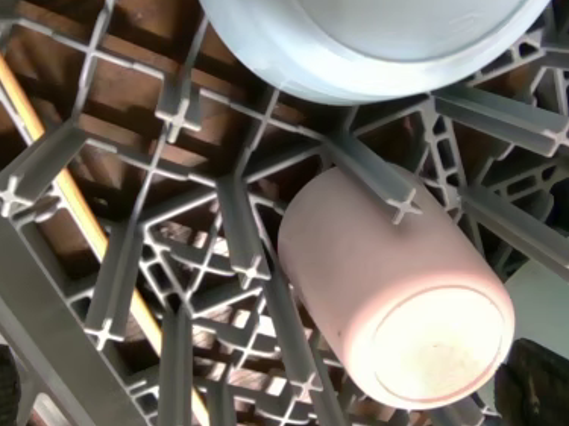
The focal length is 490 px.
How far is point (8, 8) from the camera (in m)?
0.19
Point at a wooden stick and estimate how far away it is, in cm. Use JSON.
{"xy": [91, 229], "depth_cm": 22.6}
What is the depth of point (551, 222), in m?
0.26
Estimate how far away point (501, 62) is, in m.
0.22
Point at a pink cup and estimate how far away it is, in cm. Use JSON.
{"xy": [398, 285], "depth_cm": 15.0}
